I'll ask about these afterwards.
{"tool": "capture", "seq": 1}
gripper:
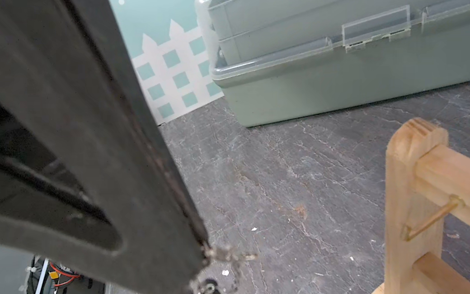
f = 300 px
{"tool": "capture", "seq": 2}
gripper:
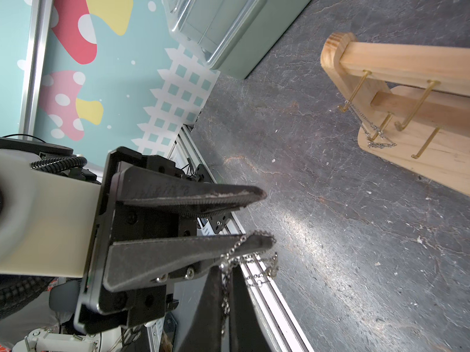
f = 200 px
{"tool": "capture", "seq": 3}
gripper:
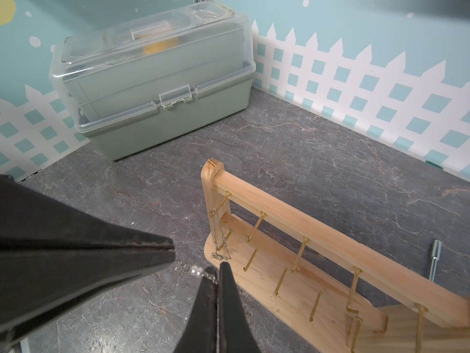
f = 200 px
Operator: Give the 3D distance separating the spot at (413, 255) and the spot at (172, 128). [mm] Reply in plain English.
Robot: Roughly 508 millimetres in a straight line.
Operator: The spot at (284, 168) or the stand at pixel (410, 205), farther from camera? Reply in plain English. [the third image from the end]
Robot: The spot at (284, 168) is further.
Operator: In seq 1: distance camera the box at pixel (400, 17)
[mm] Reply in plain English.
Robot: Its depth is about 374 millimetres.
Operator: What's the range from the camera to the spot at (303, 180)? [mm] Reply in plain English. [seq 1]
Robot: Close to 413 millimetres.
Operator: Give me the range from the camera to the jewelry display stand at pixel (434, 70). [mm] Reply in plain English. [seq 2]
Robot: The depth is 124 millimetres.
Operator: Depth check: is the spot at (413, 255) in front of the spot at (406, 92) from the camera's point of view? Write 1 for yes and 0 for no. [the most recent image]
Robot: 1
